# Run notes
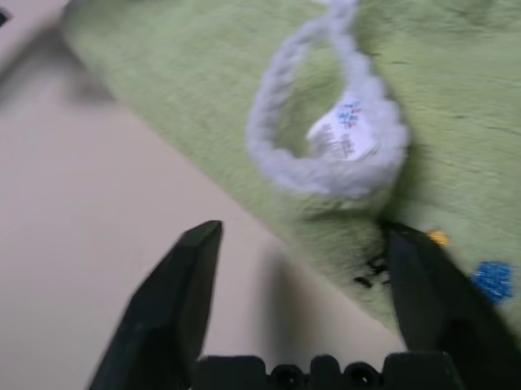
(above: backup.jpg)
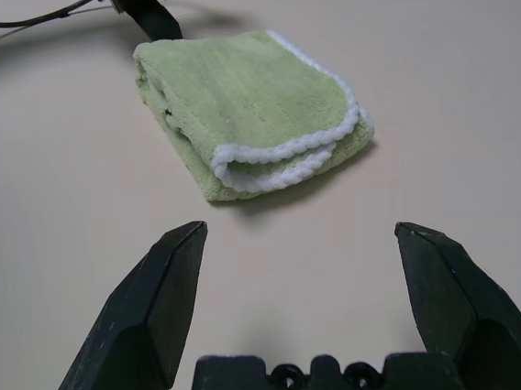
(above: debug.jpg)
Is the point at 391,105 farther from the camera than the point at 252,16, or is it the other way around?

point at 252,16

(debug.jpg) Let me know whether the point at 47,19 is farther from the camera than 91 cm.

Nope.

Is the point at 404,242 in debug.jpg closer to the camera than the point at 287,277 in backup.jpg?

Yep.

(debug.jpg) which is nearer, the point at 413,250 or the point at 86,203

point at 413,250

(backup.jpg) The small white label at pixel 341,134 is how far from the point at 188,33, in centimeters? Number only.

16

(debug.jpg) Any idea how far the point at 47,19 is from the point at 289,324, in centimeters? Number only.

39

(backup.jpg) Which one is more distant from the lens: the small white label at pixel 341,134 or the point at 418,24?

point at 418,24

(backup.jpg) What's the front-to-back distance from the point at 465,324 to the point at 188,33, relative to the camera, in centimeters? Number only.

17

